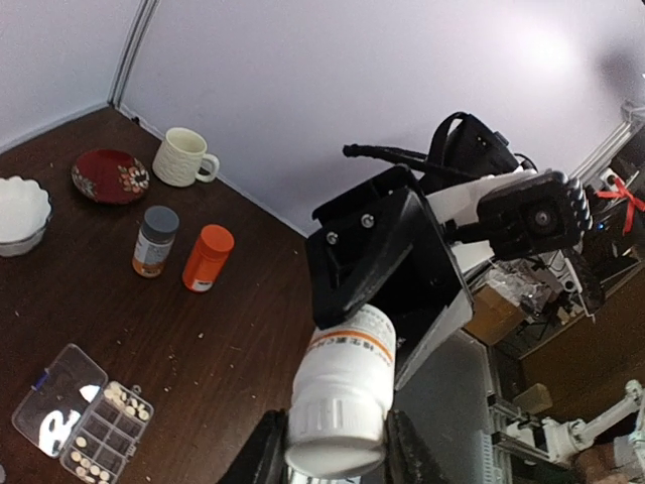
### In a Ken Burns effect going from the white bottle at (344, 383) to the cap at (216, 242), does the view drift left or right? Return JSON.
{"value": "left"}

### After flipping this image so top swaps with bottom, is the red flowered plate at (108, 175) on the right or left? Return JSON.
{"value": "left"}

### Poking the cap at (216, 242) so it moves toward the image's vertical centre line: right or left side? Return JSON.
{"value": "left"}

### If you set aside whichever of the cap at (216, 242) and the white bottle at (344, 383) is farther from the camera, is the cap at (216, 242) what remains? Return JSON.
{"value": "no"}

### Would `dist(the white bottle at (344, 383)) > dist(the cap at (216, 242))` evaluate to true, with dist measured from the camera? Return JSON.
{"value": "no"}

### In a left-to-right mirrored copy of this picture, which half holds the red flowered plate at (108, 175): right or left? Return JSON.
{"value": "right"}

